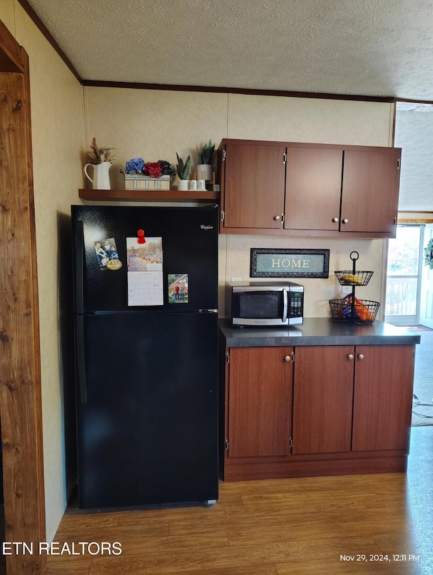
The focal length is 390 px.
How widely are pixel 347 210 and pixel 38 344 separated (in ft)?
6.96

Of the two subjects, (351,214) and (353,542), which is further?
(351,214)

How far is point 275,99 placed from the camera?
112 inches

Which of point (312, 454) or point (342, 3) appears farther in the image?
point (312, 454)

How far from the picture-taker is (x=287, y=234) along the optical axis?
2699 mm

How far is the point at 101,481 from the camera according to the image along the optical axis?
7.23 ft

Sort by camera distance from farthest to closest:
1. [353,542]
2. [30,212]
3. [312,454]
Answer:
[312,454] → [353,542] → [30,212]

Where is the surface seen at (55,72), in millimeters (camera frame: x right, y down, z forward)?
(-876, -1166, 2113)

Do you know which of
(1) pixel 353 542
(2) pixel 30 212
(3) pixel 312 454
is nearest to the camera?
(2) pixel 30 212

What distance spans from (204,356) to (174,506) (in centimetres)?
93

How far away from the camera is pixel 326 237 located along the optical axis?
8.96 feet

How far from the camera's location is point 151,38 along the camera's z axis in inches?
82.8

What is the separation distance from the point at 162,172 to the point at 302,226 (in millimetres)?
1027

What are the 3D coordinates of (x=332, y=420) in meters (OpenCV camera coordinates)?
(0.76, 0.87, 2.55)

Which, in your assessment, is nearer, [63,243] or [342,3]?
[342,3]

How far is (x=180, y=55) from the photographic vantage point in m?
2.29

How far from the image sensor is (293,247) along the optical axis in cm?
299

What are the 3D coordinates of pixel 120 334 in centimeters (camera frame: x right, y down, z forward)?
(-53, 26, 216)

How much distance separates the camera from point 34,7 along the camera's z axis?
1.79 metres

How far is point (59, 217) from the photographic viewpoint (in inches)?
85.9

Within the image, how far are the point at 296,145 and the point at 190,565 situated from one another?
8.22ft

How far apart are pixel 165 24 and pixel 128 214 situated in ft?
3.16

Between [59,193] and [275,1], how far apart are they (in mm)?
1435
